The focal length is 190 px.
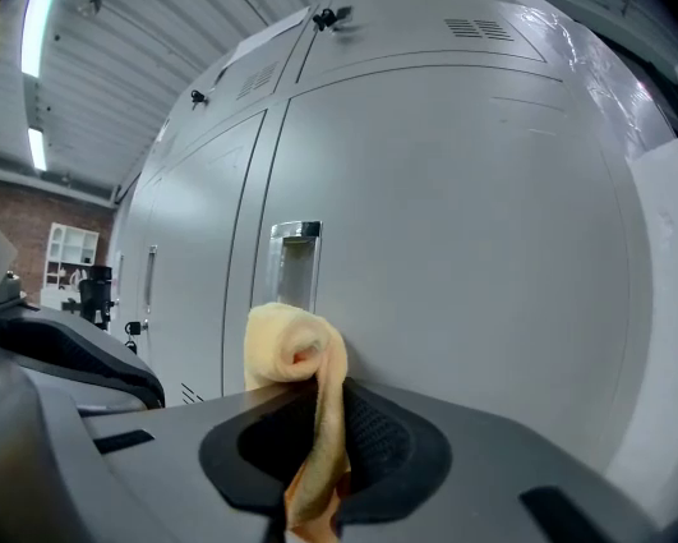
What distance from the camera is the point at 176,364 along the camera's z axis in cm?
17.8

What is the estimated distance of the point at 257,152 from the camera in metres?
0.163

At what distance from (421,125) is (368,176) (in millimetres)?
53

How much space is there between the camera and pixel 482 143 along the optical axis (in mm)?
92

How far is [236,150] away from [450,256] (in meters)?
0.227

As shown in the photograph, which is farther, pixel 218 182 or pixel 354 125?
pixel 218 182

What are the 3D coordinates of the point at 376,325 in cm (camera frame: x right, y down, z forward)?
(2.1, 2.9, 10.3)

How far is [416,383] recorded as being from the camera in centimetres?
9.0

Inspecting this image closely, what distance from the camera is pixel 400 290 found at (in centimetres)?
10.1

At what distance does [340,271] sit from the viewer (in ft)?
0.377

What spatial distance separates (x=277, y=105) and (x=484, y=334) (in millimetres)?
264

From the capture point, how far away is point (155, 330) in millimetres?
211

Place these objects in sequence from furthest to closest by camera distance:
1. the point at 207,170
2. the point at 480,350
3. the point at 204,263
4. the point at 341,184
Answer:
the point at 207,170
the point at 204,263
the point at 341,184
the point at 480,350

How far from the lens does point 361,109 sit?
127mm

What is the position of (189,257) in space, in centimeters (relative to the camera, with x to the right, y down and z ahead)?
(-16.8, -1.8, 18.4)

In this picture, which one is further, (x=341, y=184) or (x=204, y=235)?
(x=204, y=235)

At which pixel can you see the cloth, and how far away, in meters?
(293,344), 0.085 meters

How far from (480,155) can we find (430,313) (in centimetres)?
9.8
